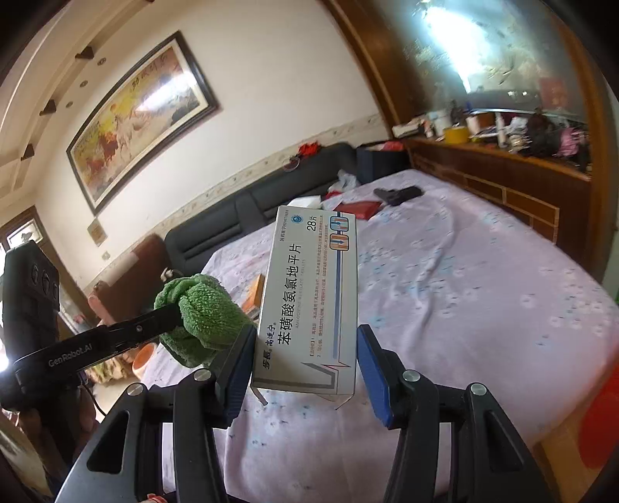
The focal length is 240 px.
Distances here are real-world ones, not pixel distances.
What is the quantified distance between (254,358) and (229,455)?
9.54 inches

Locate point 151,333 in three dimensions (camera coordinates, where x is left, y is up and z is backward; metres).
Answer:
(0.102, -0.043, -0.129)

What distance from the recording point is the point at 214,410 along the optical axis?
0.064 metres

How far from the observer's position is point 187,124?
1.538 metres

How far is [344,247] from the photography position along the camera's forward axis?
0.131 metres

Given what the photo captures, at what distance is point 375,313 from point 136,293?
76.58 inches

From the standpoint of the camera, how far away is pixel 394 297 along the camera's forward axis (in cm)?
35.1

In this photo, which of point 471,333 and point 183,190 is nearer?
point 471,333

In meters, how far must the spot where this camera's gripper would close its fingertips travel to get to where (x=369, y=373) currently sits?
0.051

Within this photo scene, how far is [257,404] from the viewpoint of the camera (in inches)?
11.27

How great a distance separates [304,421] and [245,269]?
507mm

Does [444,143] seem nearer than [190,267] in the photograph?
Yes

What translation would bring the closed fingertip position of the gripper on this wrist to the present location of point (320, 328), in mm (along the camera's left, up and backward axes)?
(-7, 7, 18)

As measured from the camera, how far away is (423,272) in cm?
36.2

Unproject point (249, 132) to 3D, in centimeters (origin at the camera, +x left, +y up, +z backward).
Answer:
(44.5, 108.0, -163.8)

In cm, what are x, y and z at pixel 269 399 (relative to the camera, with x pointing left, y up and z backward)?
(4.9, -18.0, -28.8)

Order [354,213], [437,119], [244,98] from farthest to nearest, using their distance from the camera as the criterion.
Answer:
[244,98] → [437,119] → [354,213]

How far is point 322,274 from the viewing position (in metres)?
0.123

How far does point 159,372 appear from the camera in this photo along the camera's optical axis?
42.4 centimetres

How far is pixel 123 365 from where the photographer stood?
1503 millimetres

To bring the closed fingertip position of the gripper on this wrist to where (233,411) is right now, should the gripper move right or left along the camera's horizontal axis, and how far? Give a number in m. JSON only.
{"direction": "left", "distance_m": 0.026}

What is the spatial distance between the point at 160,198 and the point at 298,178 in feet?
4.408

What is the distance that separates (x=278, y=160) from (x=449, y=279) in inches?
68.49

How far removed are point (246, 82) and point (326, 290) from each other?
2.015m

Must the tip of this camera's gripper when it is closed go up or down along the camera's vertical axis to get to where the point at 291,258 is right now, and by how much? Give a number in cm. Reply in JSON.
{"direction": "up", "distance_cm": 4.1}

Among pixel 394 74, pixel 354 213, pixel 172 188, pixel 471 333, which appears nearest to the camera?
pixel 471 333

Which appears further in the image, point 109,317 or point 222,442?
point 109,317
